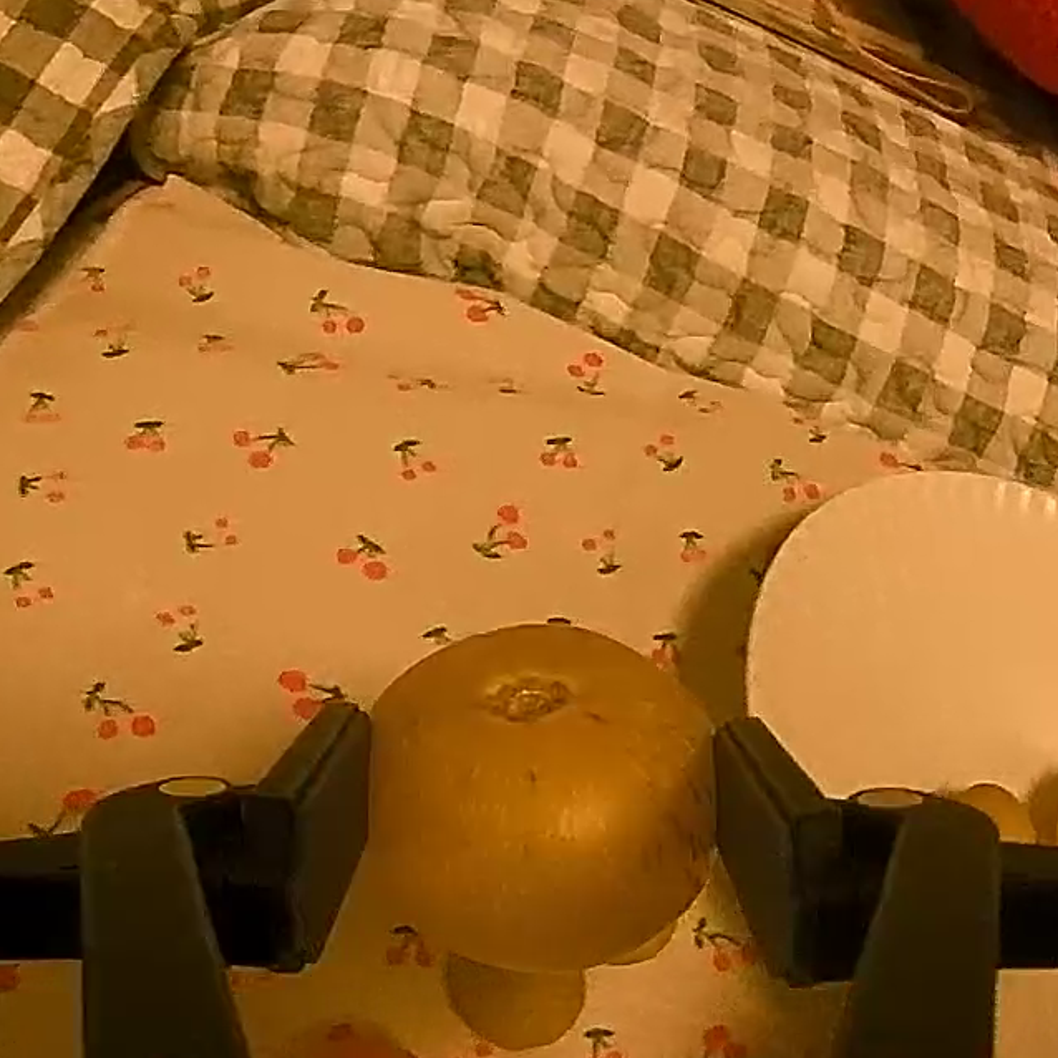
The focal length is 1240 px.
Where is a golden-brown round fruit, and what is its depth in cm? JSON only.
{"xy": [544, 773], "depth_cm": 13.6}
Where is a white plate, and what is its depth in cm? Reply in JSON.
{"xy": [951, 632], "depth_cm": 33.3}
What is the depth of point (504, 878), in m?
0.13
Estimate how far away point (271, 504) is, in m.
0.31
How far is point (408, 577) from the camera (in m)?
0.31
